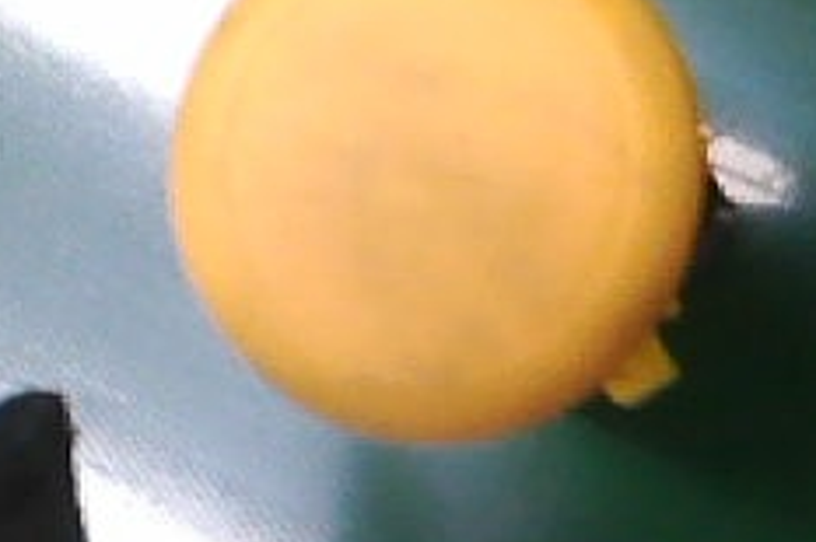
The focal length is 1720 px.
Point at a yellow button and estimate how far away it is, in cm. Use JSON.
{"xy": [439, 173], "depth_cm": 10.1}
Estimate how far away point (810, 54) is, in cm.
19.1
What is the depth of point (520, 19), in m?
0.10
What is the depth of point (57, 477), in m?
0.10
